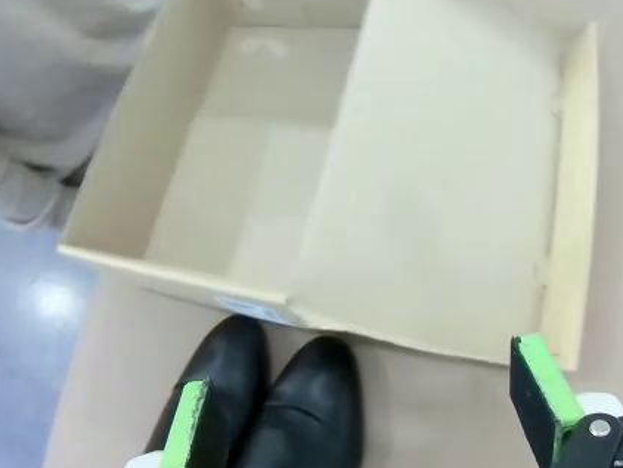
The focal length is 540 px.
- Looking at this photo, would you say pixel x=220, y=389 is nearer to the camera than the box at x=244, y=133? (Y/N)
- Y
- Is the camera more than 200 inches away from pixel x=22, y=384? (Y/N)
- N
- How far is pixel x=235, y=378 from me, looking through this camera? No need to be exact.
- 0.43 metres
